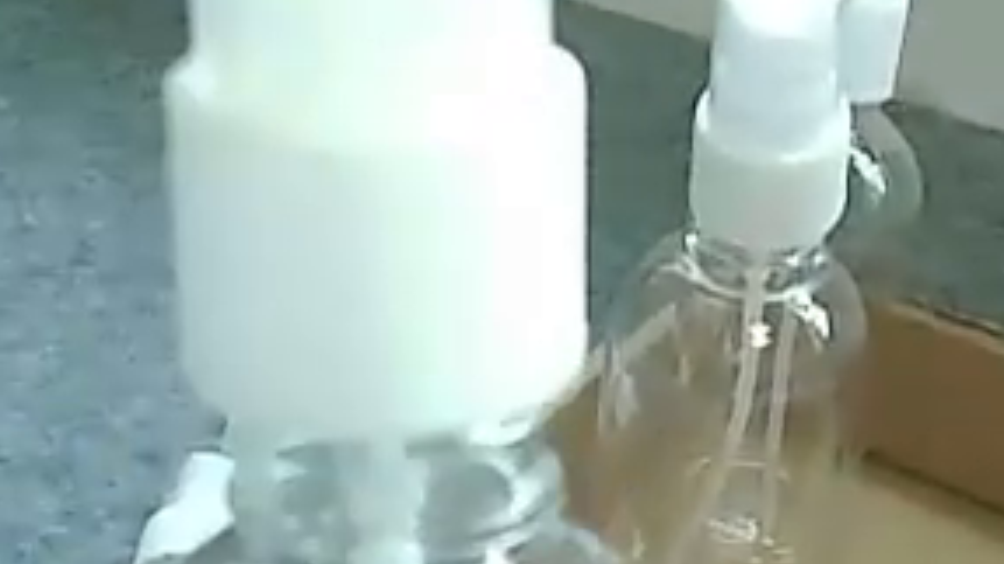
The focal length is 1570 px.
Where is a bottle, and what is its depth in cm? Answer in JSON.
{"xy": [736, 327], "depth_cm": 24.4}
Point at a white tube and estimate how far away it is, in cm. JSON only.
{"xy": [386, 562], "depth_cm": 9.2}
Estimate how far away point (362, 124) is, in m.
0.08
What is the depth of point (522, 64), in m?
0.08
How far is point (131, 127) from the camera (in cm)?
46.0
